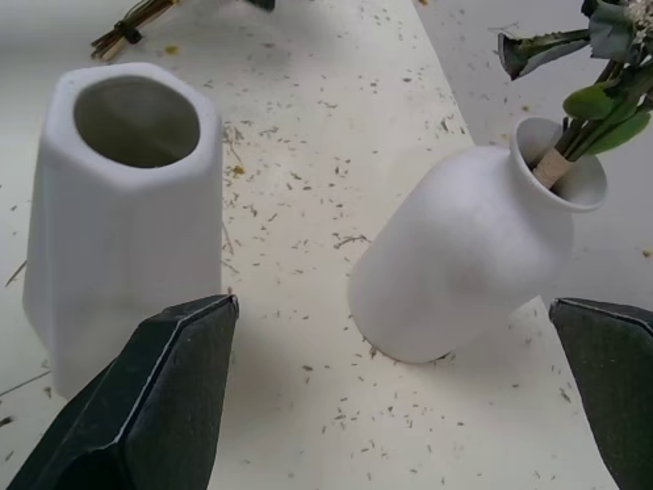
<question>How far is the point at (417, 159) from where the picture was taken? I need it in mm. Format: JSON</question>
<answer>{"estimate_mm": 386}</answer>
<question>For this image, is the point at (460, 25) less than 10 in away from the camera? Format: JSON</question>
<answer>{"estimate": false}</answer>
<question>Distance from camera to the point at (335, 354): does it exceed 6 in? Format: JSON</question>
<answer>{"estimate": true}</answer>
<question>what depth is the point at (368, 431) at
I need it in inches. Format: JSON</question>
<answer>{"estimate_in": 10.5}</answer>
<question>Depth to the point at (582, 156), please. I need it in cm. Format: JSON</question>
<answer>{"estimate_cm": 21.1}</answer>
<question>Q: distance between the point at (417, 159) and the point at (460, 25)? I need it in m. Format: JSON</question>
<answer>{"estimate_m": 0.202}</answer>
